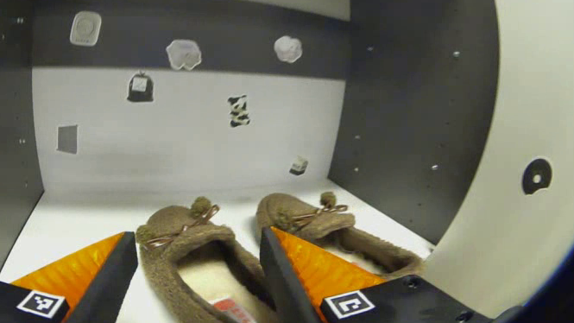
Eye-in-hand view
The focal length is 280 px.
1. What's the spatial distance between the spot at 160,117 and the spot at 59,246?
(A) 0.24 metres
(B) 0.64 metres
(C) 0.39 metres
A
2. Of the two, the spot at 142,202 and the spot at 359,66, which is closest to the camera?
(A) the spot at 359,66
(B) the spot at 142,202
B
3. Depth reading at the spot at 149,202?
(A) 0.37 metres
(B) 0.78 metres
A
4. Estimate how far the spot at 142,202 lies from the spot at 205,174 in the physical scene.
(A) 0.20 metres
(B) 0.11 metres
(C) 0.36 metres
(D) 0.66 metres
B
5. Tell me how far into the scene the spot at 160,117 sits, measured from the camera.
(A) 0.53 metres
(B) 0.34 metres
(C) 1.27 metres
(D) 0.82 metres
B
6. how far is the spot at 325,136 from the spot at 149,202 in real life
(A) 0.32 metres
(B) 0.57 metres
A
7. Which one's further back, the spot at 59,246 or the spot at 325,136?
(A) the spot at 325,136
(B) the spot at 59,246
A
